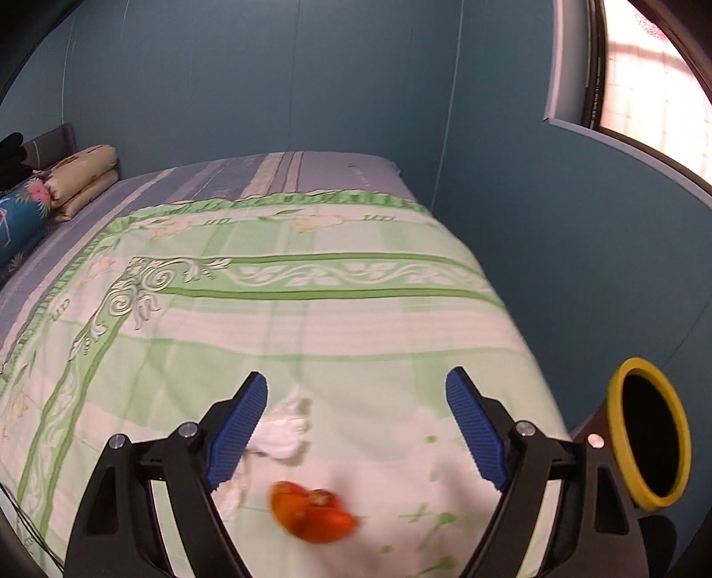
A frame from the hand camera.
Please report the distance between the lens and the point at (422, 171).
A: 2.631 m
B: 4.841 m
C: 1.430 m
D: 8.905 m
C

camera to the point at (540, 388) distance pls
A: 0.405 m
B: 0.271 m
B

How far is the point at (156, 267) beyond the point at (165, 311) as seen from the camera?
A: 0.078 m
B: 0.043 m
A

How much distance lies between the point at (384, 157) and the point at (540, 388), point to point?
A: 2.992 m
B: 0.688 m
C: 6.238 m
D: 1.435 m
D

